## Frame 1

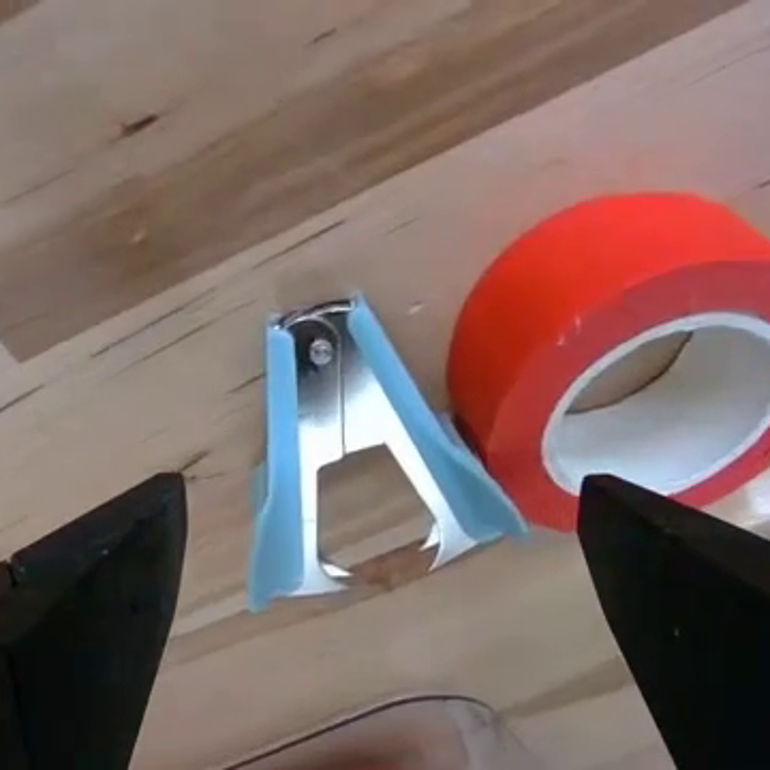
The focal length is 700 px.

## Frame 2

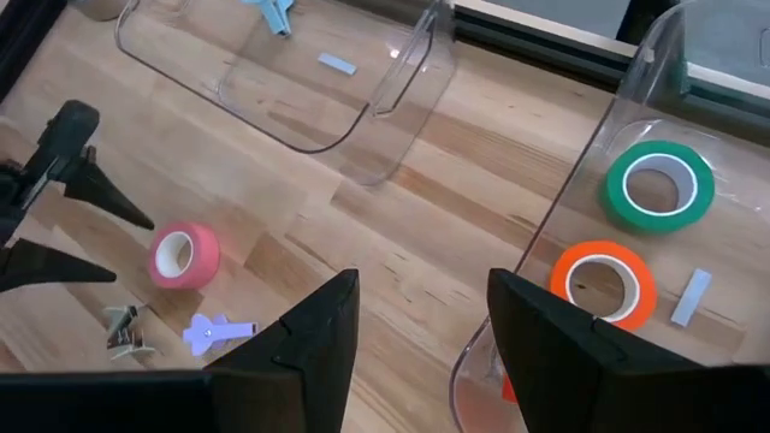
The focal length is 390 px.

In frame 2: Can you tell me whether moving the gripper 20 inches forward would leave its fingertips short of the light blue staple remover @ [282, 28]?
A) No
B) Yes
A)
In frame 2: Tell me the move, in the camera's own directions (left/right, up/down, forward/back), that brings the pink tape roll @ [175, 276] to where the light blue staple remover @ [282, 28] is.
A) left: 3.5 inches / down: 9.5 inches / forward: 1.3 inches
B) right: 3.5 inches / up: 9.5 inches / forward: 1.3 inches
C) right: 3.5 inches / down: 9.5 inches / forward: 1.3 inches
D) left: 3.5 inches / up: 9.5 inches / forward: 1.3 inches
B)
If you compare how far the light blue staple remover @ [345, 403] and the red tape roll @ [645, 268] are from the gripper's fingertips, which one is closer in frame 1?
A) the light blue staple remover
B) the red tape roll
A)
